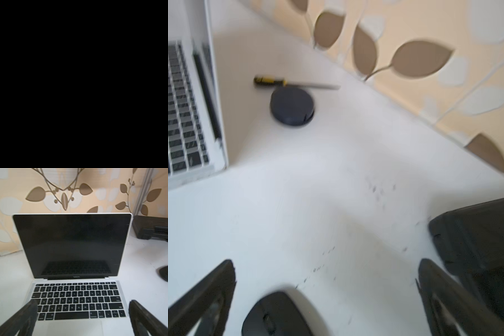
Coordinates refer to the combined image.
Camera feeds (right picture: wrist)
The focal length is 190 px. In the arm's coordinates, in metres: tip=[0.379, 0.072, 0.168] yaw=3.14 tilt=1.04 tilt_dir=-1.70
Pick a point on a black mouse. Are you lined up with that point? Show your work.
Black mouse: at (281, 314)
Spot straight below the gripper: (293, 286)
Offset right in the image ≈ -0.012 m
Offset up in the image ≈ -0.025 m
Image right, in the arm's axes = (cos(yaw), sin(yaw)) = (cos(3.14), sin(3.14)) = (-1.000, 0.002)
Image up, in the arm's axes = (-sin(yaw), cos(yaw)) = (-0.002, -1.000)
Move = offset right × image right + offset up × image up = -0.012 × (-1.000, 0.002) + (-0.025) × (-0.002, -1.000) = (0.012, 0.025) m
New position = tip + move = (0.379, 0.072) + (0.012, 0.025) = (0.391, 0.097) m
Length of the move = √(0.012² + 0.025²) = 0.028 m
Lined up (within 0.02 m)? 0.028 ≥ 0.02, so no
